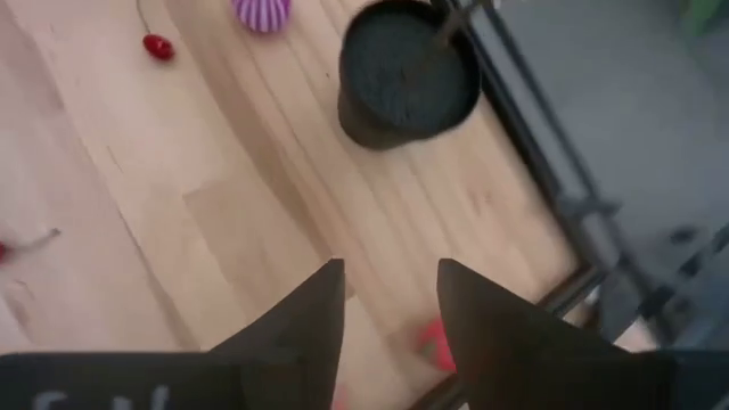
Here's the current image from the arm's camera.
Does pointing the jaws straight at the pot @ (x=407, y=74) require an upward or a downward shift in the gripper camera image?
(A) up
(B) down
(A) up
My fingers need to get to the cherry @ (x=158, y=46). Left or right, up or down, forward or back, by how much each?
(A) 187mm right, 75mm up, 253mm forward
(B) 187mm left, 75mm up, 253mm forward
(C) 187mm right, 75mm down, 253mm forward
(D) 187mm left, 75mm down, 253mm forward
(B) 187mm left, 75mm up, 253mm forward
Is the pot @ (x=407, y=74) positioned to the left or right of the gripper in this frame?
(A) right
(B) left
(A) right
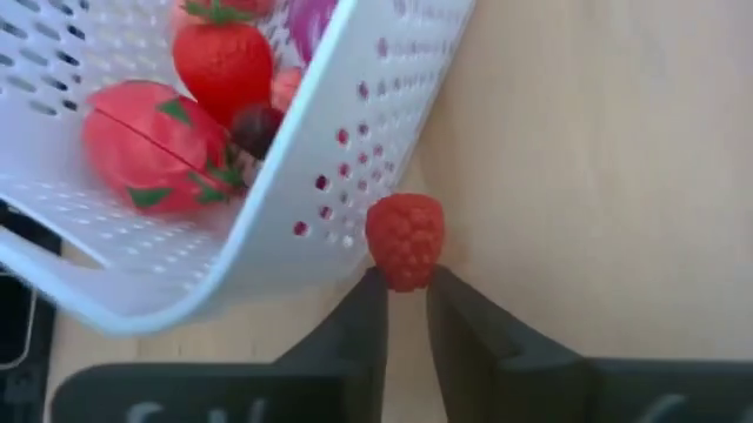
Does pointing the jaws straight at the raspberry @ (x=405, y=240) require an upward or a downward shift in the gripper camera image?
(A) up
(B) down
(A) up
